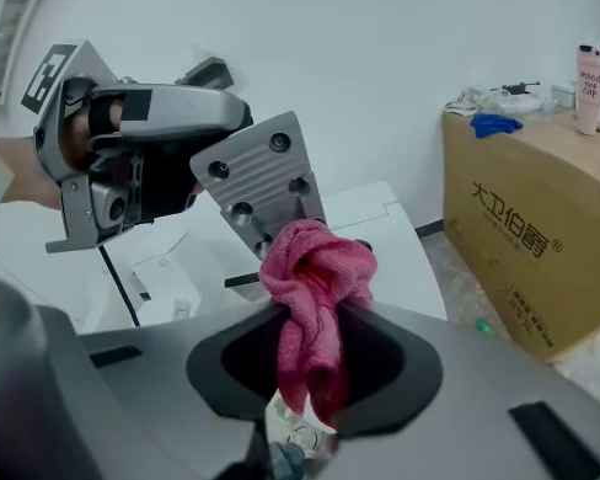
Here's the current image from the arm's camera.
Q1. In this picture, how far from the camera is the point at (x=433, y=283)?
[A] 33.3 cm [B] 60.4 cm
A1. [A] 33.3 cm

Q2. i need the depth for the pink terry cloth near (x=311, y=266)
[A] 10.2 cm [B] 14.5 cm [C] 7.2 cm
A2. [A] 10.2 cm

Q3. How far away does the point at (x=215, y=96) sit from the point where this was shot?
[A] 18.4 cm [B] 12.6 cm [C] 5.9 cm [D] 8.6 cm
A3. [D] 8.6 cm

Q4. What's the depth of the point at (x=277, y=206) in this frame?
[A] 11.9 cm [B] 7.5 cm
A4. [A] 11.9 cm

